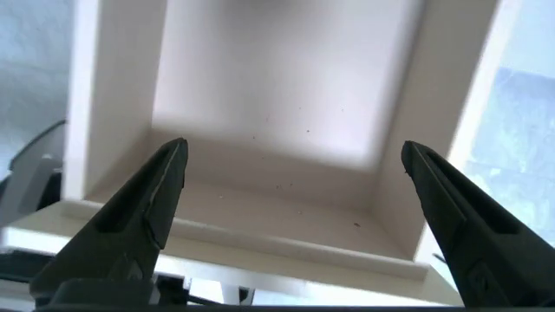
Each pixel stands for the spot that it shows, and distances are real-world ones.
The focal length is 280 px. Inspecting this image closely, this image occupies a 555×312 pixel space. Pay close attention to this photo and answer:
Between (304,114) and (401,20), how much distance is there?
17.2 cm

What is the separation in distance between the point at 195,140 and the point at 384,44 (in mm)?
282

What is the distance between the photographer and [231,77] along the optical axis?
381 millimetres

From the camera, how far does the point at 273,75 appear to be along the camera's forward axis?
1.247ft

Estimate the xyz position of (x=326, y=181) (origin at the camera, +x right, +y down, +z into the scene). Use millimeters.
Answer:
(71, 36, 401)

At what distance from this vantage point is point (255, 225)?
0.288 m

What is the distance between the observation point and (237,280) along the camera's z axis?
0.234m

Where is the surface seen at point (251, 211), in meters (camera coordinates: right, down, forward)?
(-0.028, 0.064, 0.329)

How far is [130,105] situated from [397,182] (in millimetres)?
327

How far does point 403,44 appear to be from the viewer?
0.363 meters

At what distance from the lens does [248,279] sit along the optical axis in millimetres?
233

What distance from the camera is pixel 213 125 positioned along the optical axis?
389 millimetres

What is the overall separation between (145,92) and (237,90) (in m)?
0.117

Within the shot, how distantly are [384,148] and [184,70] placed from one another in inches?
11.32

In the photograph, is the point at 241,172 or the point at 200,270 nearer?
the point at 200,270

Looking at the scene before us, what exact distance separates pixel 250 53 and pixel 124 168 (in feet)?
0.714

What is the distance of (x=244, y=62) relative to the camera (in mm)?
379

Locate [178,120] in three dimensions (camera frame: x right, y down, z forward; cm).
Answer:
(-13.5, -4.8, 38.7)

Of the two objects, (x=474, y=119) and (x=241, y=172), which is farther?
(x=241, y=172)

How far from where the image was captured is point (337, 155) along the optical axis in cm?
39.6

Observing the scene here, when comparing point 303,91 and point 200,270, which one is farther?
point 303,91
